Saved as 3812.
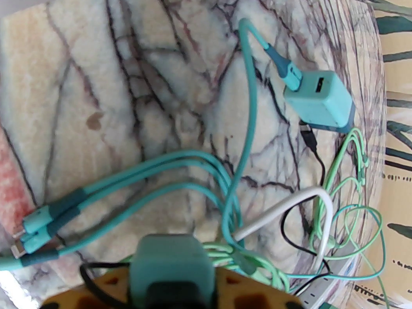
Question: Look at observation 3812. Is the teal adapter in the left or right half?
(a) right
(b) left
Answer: (a)

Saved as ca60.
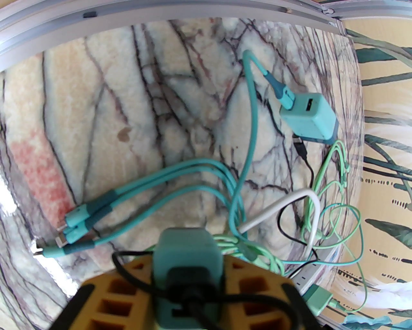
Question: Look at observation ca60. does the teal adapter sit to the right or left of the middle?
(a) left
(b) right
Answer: (b)

